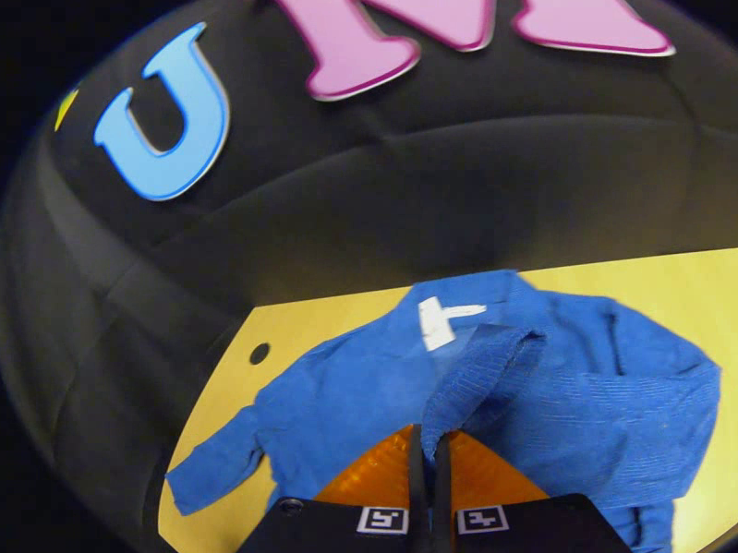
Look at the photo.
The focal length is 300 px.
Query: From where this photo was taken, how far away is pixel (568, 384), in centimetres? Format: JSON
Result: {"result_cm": 17.9}
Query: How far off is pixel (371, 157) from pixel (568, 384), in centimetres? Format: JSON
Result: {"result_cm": 31.5}
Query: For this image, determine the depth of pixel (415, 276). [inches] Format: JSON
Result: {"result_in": 17.9}
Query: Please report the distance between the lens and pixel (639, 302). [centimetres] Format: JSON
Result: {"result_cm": 24.1}
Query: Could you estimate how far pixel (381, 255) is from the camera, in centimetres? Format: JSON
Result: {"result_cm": 43.3}
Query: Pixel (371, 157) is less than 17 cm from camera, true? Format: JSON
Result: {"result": false}
